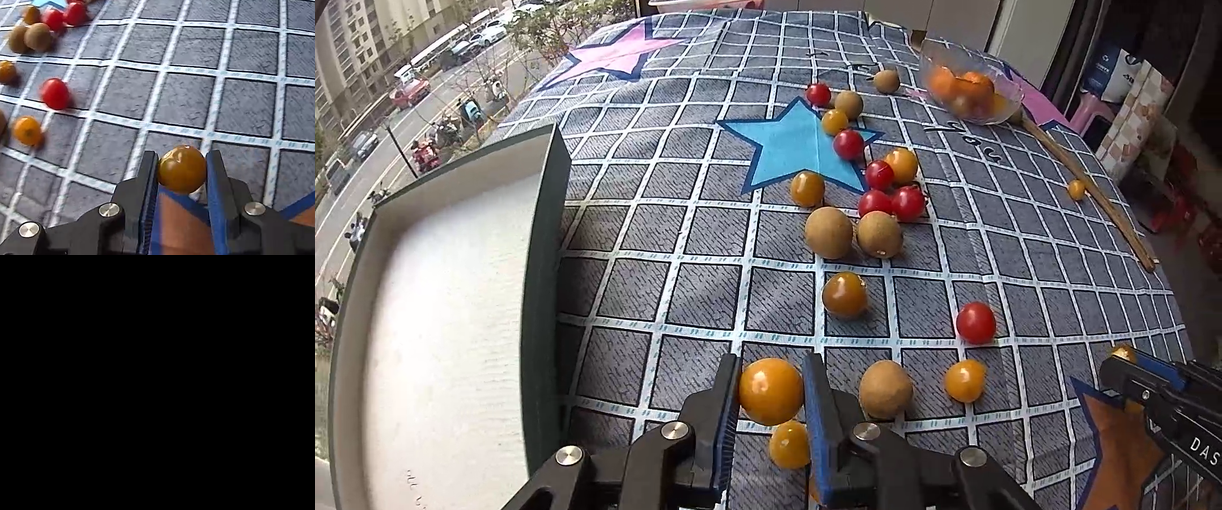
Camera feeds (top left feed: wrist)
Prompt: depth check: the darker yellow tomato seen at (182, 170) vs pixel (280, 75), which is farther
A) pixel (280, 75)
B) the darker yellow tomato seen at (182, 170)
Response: A) pixel (280, 75)

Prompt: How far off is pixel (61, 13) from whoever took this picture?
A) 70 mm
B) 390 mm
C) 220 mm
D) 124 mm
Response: C) 220 mm

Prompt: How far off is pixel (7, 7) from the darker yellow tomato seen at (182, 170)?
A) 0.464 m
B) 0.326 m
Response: B) 0.326 m

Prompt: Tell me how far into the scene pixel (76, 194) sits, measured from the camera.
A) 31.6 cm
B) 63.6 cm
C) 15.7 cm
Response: C) 15.7 cm

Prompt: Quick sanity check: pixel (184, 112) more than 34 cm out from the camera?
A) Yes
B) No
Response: B) No

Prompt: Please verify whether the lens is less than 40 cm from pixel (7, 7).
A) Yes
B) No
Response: A) Yes

